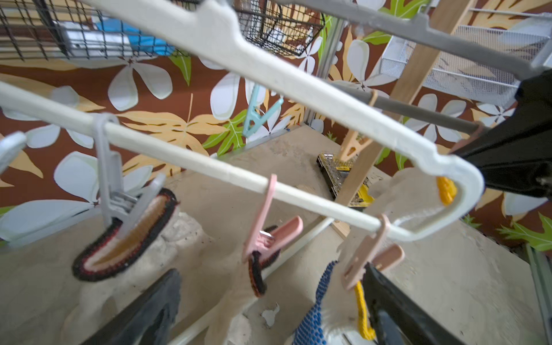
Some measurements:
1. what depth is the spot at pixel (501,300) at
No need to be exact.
0.39 m
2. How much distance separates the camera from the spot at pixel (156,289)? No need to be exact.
0.08 m
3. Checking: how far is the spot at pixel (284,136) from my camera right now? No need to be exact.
0.68 m
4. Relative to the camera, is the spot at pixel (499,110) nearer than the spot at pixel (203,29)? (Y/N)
N
